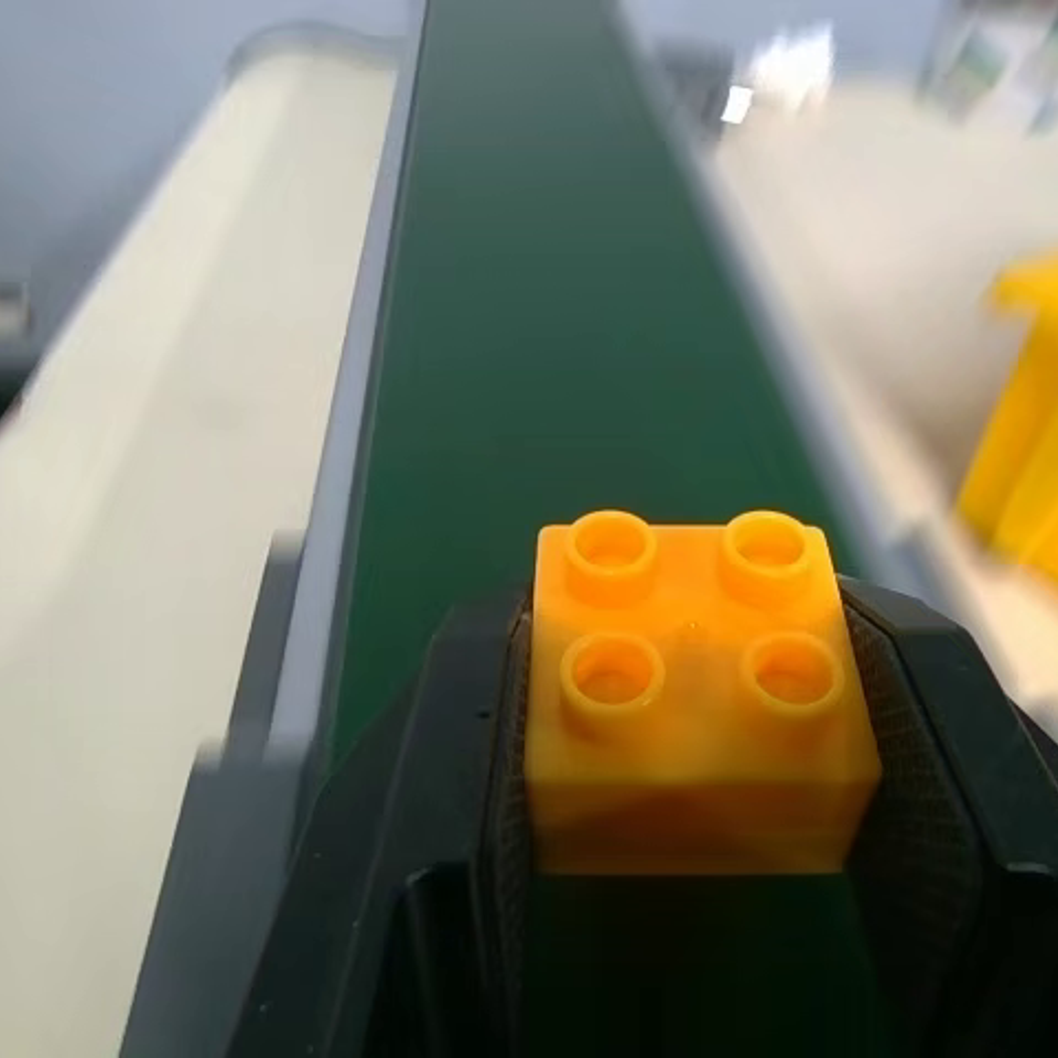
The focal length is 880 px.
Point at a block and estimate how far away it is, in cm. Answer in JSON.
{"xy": [699, 739], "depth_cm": 8.0}
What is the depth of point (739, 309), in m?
0.192
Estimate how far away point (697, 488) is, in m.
0.145
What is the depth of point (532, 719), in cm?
8.3
